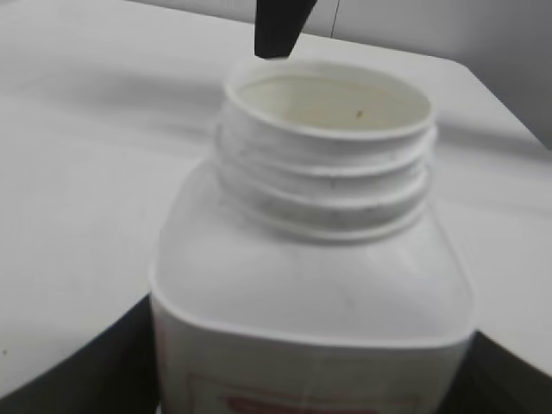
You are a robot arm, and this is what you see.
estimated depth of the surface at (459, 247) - 250mm.
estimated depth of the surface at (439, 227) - 261mm.
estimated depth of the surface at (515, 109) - 657mm.
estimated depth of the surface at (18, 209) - 209mm.
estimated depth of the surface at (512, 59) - 621mm.
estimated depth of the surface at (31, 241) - 191mm.
